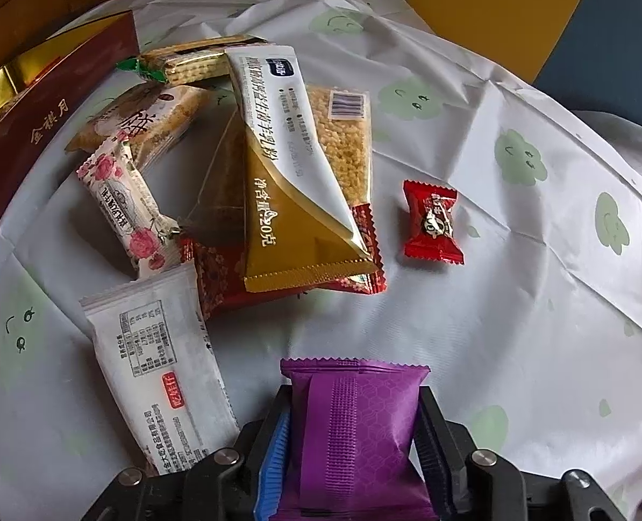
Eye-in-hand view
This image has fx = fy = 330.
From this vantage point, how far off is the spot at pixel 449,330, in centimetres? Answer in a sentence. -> The camera sees the spot at pixel 449,330 at a depth of 13.3 cm.
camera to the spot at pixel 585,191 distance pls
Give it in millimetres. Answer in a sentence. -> The spot at pixel 585,191 lies at roughly 193 mm from the camera.
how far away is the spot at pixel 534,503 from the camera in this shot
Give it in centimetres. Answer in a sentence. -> The depth of the spot at pixel 534,503 is 5.1 cm.
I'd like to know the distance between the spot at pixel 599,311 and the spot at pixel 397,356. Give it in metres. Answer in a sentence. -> The estimated distance from the spot at pixel 397,356 to the spot at pixel 599,311 is 0.139 m.
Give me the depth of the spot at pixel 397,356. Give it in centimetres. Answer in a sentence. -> The camera sees the spot at pixel 397,356 at a depth of 12.6 cm.
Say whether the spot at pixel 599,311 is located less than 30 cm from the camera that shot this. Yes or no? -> Yes
